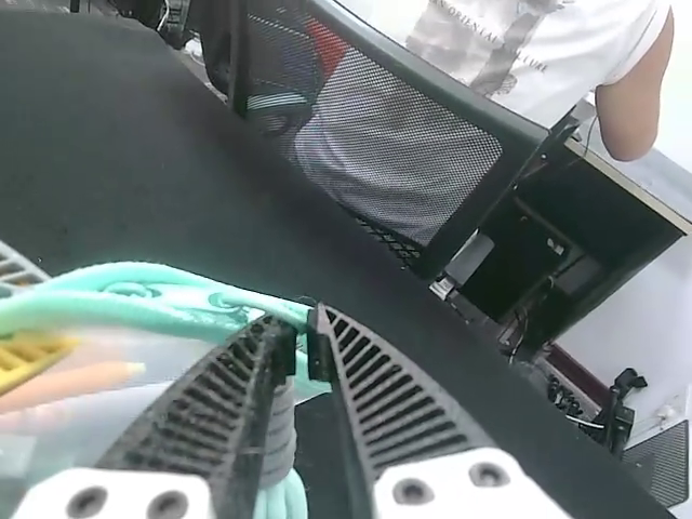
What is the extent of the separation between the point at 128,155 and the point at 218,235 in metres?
0.119

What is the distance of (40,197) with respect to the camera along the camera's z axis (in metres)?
0.382

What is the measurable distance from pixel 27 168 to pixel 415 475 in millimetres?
435

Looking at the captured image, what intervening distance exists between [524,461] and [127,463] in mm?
419

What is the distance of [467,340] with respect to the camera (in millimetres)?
508

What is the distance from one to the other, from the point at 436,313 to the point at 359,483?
439mm

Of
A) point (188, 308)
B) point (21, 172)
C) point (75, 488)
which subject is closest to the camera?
point (75, 488)

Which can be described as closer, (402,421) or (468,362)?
(402,421)

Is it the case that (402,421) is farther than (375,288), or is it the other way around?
(375,288)

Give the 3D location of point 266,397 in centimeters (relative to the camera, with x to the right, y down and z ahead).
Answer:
(-2.0, 3.1, 10.8)

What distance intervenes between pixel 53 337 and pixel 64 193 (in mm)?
331

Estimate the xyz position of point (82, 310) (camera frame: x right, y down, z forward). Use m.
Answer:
(-0.067, 0.012, 0.120)

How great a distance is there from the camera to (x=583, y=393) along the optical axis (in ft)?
5.630

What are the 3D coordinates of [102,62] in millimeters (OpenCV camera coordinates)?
(-285, -222, 548)

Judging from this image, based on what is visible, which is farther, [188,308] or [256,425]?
[188,308]

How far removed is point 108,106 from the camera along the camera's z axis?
49.8 cm

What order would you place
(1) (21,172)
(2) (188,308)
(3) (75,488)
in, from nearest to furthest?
(3) (75,488), (2) (188,308), (1) (21,172)

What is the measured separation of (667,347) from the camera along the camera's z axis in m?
1.514

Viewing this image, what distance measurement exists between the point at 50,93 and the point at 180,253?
224 millimetres

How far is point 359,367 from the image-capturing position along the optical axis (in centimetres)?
11.1

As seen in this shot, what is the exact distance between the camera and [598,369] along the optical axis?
66.05 inches

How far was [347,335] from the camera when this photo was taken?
0.124 m

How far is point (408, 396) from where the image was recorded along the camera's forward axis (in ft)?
0.331
